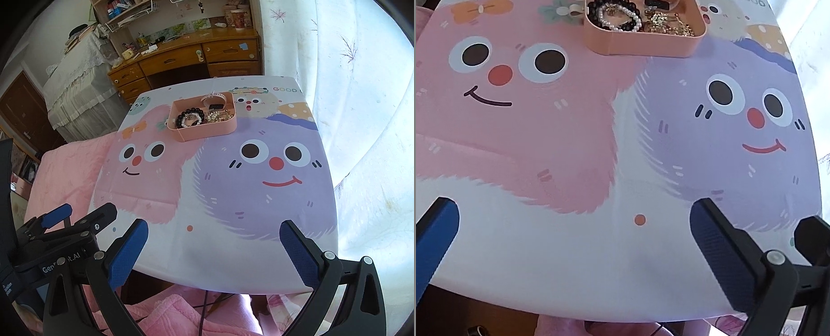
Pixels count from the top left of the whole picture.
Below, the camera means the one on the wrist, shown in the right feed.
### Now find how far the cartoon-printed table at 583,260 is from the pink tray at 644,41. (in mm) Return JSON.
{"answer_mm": 280}

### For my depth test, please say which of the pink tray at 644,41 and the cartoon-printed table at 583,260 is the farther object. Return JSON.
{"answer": "pink tray"}

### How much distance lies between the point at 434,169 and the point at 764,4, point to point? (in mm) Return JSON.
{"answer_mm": 686}

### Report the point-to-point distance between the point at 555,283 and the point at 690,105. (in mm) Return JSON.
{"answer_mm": 276}

